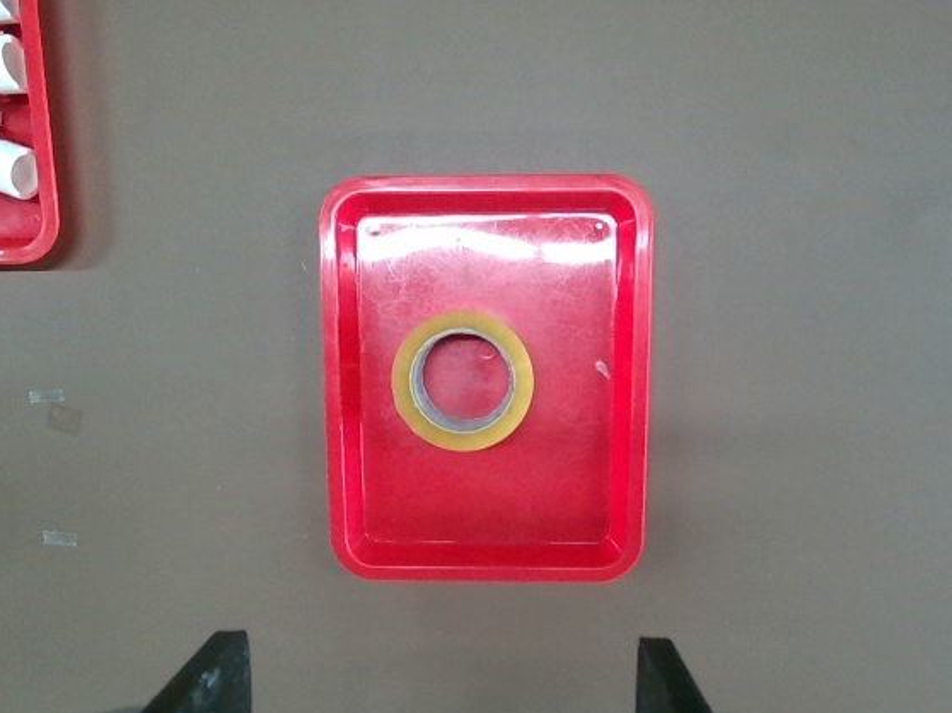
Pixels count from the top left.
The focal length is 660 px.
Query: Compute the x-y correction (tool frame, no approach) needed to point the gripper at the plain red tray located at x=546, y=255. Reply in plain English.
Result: 6.0cm to the right and 14.5cm up in the end effector's frame.
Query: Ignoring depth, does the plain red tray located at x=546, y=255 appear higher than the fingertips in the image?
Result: Yes.
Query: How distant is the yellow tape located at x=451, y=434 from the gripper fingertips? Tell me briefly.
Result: About 36.6cm straight-line.
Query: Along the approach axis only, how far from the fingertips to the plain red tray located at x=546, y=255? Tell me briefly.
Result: 40.9cm ahead.
